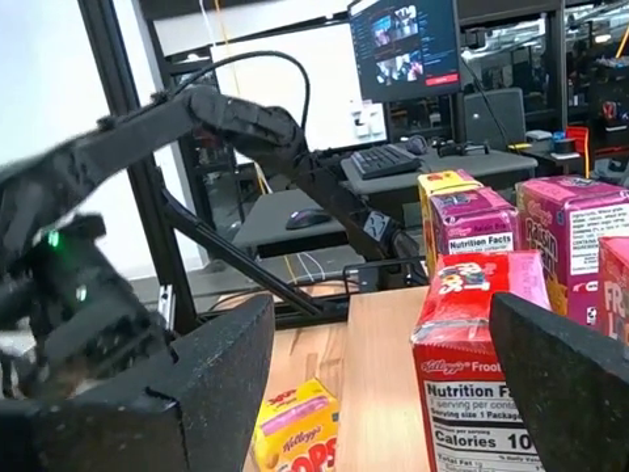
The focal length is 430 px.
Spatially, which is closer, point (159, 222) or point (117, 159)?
point (117, 159)

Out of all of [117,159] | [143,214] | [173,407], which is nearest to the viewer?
[173,407]

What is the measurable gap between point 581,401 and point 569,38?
4021 mm

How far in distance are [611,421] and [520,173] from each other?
3.558 feet

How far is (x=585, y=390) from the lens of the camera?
67 mm

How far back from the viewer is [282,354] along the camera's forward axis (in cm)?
65.0

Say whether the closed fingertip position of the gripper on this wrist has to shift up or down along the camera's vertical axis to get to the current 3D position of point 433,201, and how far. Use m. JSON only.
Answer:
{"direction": "up", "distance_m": 0.042}

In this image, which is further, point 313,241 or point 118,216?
point 118,216

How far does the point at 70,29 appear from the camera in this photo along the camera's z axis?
8.526ft

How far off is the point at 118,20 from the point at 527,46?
3.520m

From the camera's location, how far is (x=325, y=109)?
2896 mm

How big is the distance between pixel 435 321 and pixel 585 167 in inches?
96.22

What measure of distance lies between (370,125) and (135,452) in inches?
114.47

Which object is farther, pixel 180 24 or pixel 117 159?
pixel 180 24

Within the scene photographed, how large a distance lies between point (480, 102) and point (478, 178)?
8.015 feet

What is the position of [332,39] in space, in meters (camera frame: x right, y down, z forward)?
(0.121, -1.294, 2.797)

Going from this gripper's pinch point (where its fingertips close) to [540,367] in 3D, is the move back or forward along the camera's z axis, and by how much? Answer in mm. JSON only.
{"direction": "back", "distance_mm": 29}

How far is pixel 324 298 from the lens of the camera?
755 millimetres

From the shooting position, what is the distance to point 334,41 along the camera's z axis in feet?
9.169

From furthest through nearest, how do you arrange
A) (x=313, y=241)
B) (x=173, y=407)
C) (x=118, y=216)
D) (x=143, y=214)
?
(x=118, y=216) → (x=313, y=241) → (x=143, y=214) → (x=173, y=407)

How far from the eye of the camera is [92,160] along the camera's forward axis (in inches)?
15.95

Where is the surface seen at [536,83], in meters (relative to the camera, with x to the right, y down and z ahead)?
(1.811, -1.245, 3.323)

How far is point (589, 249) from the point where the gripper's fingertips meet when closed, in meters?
0.184

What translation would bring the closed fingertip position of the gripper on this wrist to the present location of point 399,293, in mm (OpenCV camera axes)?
(69, 40, 323)

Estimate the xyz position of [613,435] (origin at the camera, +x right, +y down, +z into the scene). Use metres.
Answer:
(0.045, 0.030, 0.061)

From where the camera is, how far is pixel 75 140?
40.1 centimetres

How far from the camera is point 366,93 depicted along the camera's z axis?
1.392m
